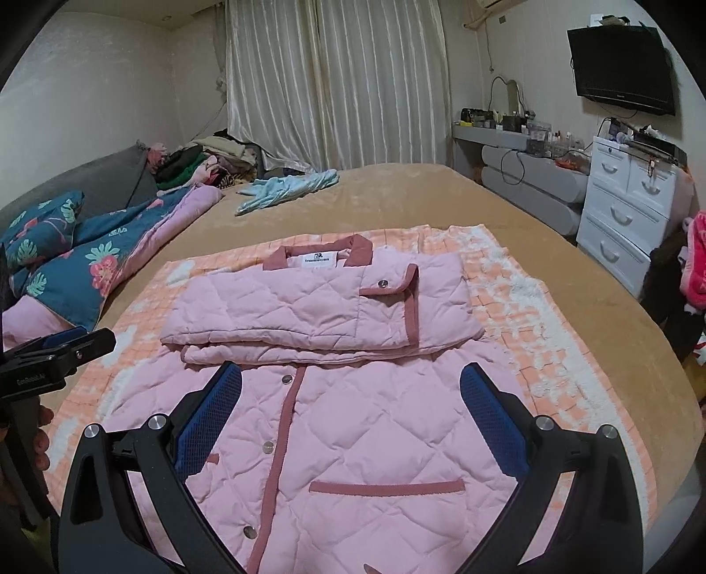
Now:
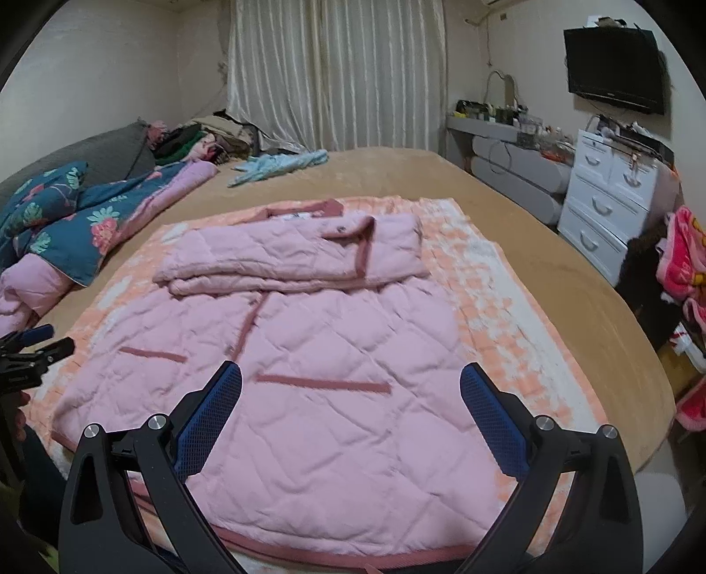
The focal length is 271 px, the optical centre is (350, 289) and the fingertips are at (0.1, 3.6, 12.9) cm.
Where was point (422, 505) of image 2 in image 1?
out of view
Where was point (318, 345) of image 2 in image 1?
[377, 439]
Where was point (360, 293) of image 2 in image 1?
[413, 364]
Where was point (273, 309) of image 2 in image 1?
[314, 391]
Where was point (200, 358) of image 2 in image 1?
[235, 459]
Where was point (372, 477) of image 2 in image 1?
out of view
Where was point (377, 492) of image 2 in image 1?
out of view
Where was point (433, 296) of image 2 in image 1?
[495, 363]
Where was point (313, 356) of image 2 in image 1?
[374, 455]
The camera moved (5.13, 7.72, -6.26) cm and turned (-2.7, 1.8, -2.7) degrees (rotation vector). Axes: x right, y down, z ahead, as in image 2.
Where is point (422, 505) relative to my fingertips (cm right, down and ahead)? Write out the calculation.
Match in image 1: out of view, so can't triangulate
Depth ≈ 15.1 cm
Right of the camera ≈ 5.4 cm
Down from the camera ≈ 16.3 cm
From the fingertips = (right, down, depth) − fingertips = (5.4, 16.3, 15.1) − (0.1, 3.6, 12.9) = (5.3, 12.7, 2.2) cm
Would closing now pinch that exact spot? no
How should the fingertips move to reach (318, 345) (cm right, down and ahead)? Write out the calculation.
Match in image 1: (377, 439)
Lens distortion: too large to triangulate
Depth ≈ 31.3 cm
Right of the camera = (x − centre x) × depth ÷ focal length = (318 − 350) × 31.3 ÷ 271 = -3.7 cm
Down from the camera = (y − centre y) × depth ÷ focal length = (345 − 289) × 31.3 ÷ 271 = 6.5 cm
From the fingertips = (right, down, depth) − fingertips = (-3.7, 6.5, 31.3) − (0.1, 3.6, 12.9) = (-3.8, 2.9, 18.4) cm
Would closing now pinch that exact spot? no
